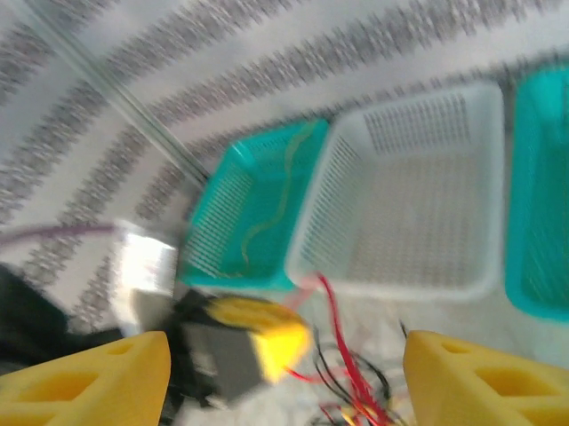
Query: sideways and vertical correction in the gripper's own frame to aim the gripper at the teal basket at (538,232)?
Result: right 0.302 metres and down 0.124 metres
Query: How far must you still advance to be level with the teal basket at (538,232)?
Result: 0.292 metres
